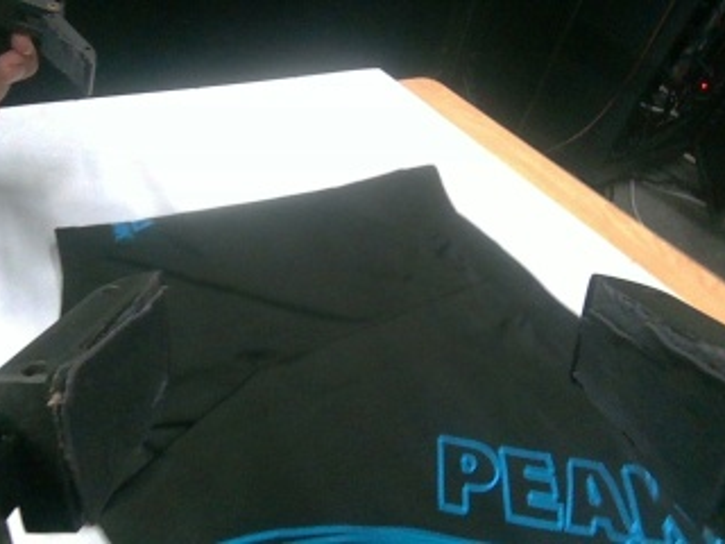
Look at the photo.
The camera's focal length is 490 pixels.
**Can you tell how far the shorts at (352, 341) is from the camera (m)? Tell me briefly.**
Estimated at 0.312 m.

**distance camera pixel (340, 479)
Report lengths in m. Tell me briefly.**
Looks like 0.245 m.

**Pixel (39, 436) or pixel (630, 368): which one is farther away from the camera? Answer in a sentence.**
I think pixel (630, 368).

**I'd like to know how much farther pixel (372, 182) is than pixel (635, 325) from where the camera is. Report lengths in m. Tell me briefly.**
Just about 0.364 m.

